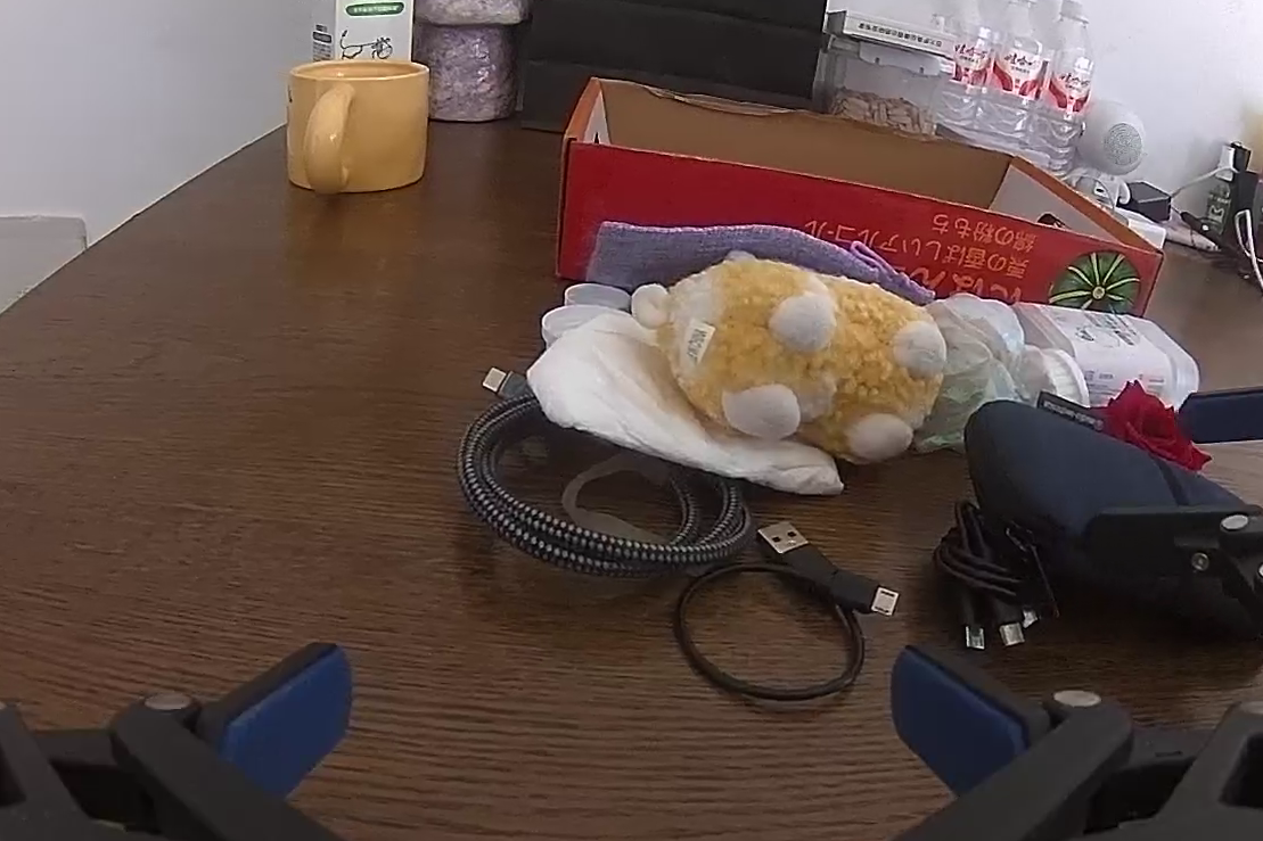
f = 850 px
If you read the photo like a line of Hebrew text, does the red cardboard box seen at (978, 222) come after or before the middle?
before

A sideways reach starts at the yellow mug and ends at the yellow plush toy. Which image direction is that, right or left?
right

Looking at a transparency of this image from the side where it reads correctly, is the yellow mug to the left or right?
left

If both were identical tools, which would look larger to this wrist camera, the yellow plush toy or the yellow mug?
the yellow plush toy

If y increases upward from the bottom of the image, is the y of the yellow mug minus the y of the yellow plush toy positive or negative?
positive

